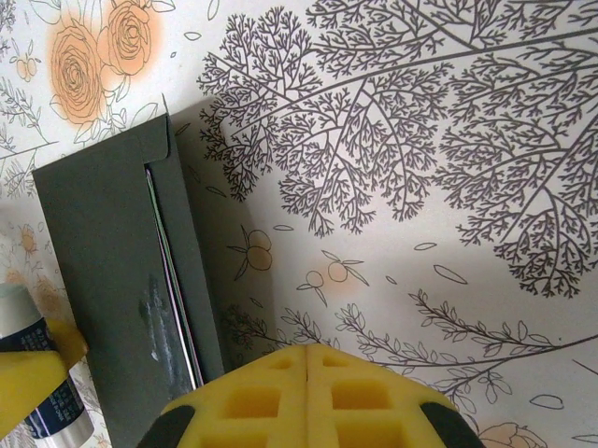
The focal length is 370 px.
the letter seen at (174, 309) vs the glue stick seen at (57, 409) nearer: the letter
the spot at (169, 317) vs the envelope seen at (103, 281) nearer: the spot at (169, 317)
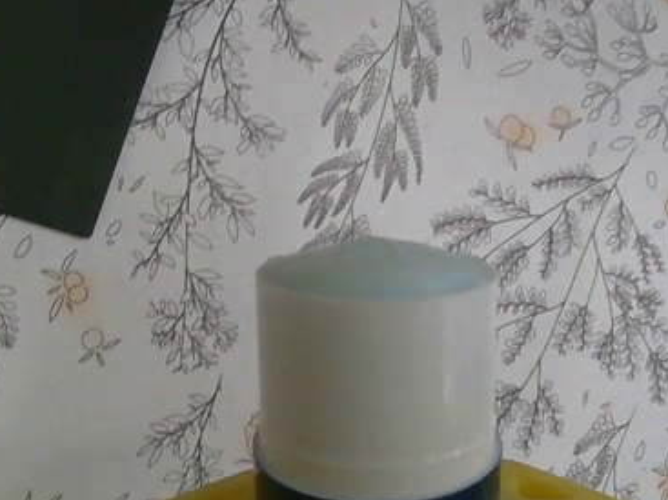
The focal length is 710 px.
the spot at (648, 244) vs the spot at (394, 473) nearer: the spot at (394, 473)
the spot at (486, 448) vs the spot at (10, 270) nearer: the spot at (486, 448)
